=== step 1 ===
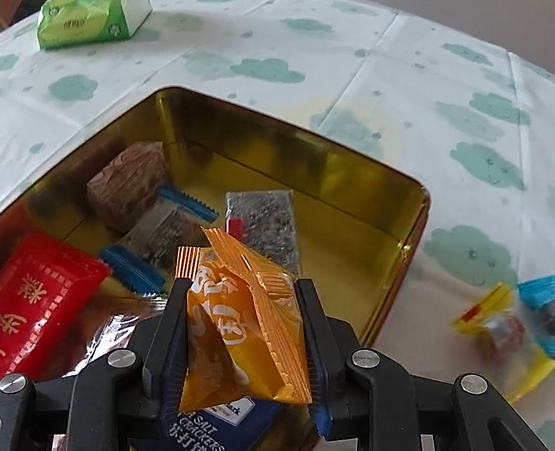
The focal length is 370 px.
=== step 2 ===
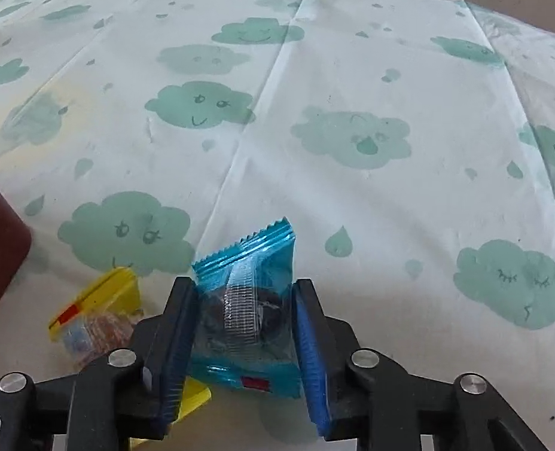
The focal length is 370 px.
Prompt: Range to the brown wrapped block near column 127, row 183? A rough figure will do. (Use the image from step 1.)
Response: 19 centimeters

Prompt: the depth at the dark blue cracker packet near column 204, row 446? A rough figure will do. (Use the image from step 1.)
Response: 13 centimeters

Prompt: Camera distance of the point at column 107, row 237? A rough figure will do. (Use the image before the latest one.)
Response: 20 centimeters

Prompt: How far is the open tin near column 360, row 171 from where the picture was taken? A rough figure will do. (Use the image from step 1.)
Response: 19 centimeters

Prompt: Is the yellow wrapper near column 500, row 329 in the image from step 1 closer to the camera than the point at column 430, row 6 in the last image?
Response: yep

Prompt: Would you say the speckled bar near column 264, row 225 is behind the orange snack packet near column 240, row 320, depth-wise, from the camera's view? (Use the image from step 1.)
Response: yep

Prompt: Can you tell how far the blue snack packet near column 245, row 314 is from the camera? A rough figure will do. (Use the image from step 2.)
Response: 10 centimeters

